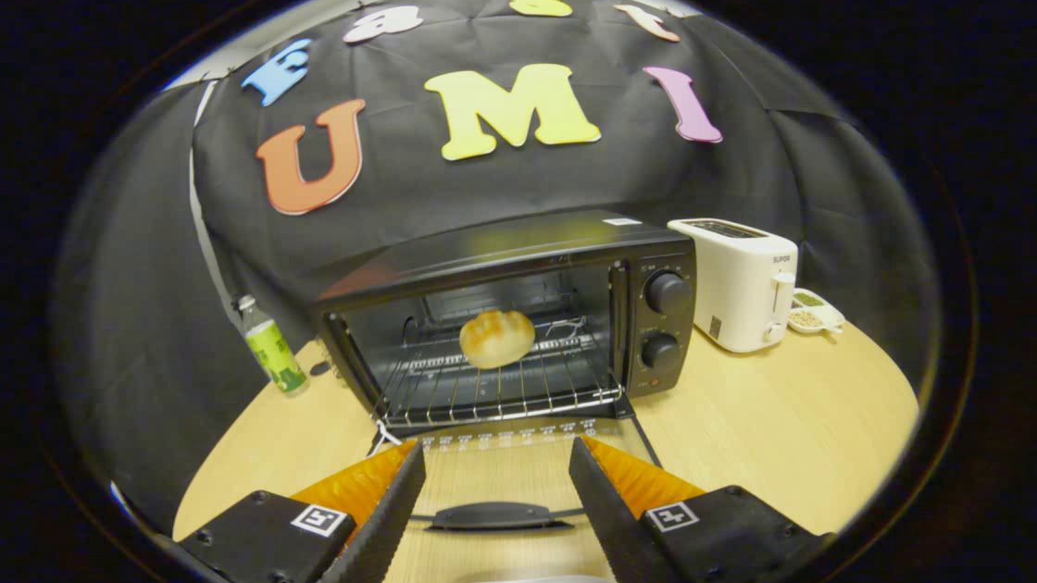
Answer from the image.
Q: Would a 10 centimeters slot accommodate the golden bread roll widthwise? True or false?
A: True
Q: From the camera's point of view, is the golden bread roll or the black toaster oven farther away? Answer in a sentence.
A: Of the black toaster oven and the golden bread roll, the one with the larger depth is the golden bread roll.
